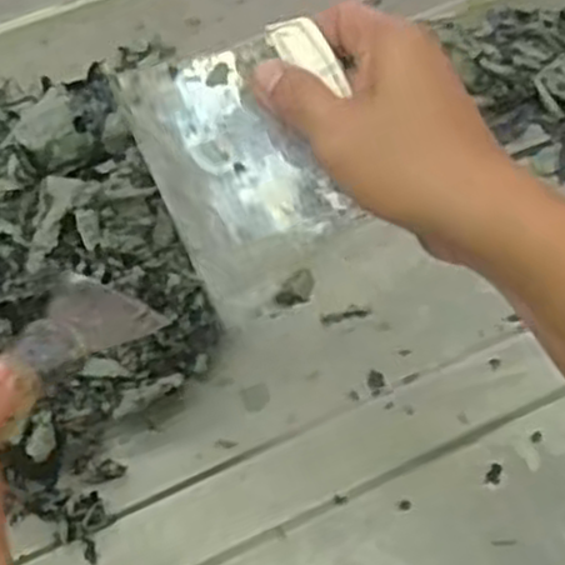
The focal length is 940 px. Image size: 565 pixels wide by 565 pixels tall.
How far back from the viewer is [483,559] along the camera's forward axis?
492 millimetres

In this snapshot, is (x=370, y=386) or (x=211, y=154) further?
(x=370, y=386)

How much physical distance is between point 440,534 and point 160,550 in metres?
0.145

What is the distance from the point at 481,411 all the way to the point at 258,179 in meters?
0.189

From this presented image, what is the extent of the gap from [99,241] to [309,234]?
16.3 centimetres

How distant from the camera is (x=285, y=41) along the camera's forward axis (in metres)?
0.441

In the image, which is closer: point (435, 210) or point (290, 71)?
point (435, 210)

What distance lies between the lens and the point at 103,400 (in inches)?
20.34

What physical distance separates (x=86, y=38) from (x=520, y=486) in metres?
0.458

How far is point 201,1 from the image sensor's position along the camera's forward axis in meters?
0.751

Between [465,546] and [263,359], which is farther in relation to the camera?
[263,359]

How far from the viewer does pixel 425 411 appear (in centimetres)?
52.8

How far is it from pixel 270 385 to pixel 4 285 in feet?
0.522

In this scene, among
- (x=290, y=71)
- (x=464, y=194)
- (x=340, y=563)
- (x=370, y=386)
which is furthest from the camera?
(x=370, y=386)

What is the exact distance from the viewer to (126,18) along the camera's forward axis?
740 mm

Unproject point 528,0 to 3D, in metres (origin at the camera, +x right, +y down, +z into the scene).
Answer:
(0.193, -0.222, 0.749)

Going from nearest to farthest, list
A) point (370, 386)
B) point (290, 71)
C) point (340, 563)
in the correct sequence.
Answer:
point (290, 71) → point (340, 563) → point (370, 386)

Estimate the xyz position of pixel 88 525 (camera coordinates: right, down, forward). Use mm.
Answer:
(-100, 125, 483)

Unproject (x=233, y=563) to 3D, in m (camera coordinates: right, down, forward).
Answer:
(-0.025, 0.142, 0.483)

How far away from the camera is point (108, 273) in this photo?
0.539 metres

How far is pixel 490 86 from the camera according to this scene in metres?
0.667

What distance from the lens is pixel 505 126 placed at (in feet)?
2.140

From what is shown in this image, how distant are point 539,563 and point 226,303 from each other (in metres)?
0.213
